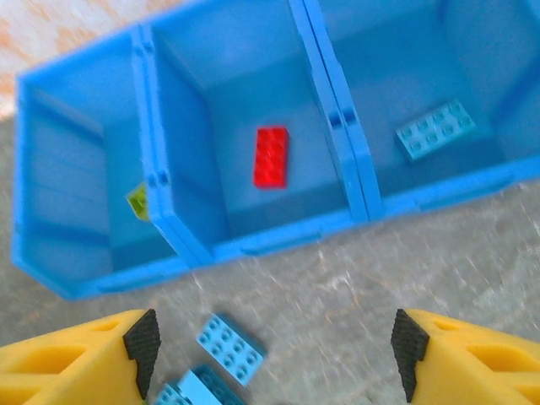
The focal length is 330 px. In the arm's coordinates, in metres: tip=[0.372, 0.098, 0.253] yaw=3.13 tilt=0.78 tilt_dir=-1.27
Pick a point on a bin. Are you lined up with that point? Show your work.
Bin: pixel (278, 234)
Where the gripper would land if lowered straight down: (347, 303)
Error right in the image ≈ -0.050 m
Error up in the image ≈ 0.058 m
Image right, in the arm's axes = (cos(yaw), sin(yaw)) = (cos(3.13), sin(3.13)) = (-1.000, 0.012)
Image up, in the arm's axes = (-sin(yaw), cos(yaw)) = (-0.012, -1.000)
Move = error right · image right + error up · image up = -0.050 · (-1.000, 0.012) + 0.058 · (-0.012, -1.000) = (0.049, -0.059) m
Goal = tip + move = (0.372, 0.098) + (0.049, -0.059) = (0.421, 0.039) m
Distance to move = √(0.049² + (-0.059)²) = 0.077 m
Lined up (within 0.02 m)? 0.077 ≥ 0.02, so no
